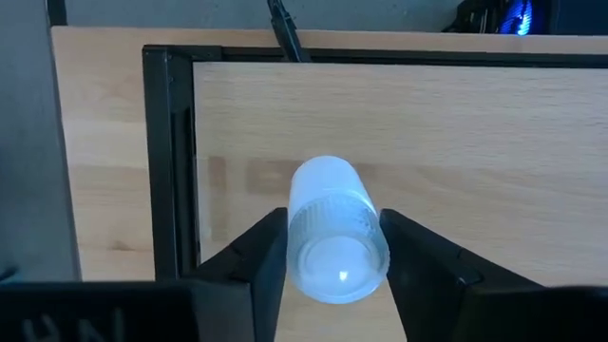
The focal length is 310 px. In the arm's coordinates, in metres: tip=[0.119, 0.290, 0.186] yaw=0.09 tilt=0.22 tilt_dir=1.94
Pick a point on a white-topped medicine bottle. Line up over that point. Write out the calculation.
White-topped medicine bottle: pixel (332, 231)
Where the gripper would land: (335, 227)
Error right in the picture ≈ -0.002 m
Error up in the picture ≈ 0.004 m
Picture right, in the arm's axes = (cos(yaw), sin(yaw)) = (cos(0.09), sin(0.09)) = (0.996, 0.090)
Picture up, in the arm's axes = (-sin(yaw), cos(yaw)) = (-0.090, 0.996)
Move = error right × picture right + error up × picture up = -0.002 × (0.996, 0.090) + 0.004 × (-0.090, 0.996) = (-0.002, 0.004) m
New position = tip + move = (0.119, 0.290) + (-0.002, 0.004) = (0.117, 0.294) m
Length of the move = √((-0.002)² + 0.004²) = 0.004 m
Already lined up (within 0.02 m)? 0.004 < 0.02, so yes
